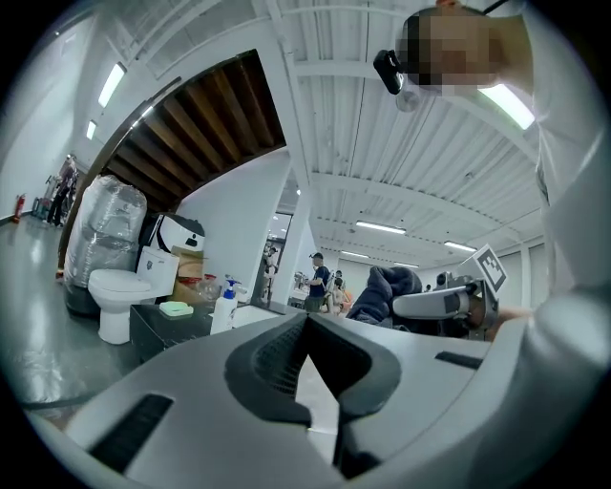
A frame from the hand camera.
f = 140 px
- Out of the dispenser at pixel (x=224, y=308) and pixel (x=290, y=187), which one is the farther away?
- Pixel (x=290, y=187).
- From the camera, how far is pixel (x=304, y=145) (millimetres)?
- 1634 millimetres.
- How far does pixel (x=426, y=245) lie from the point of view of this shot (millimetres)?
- 3736 millimetres.
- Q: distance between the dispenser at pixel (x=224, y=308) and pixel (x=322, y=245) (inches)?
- 186 inches.
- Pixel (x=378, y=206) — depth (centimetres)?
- 291 centimetres.
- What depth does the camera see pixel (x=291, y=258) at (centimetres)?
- 236 centimetres.
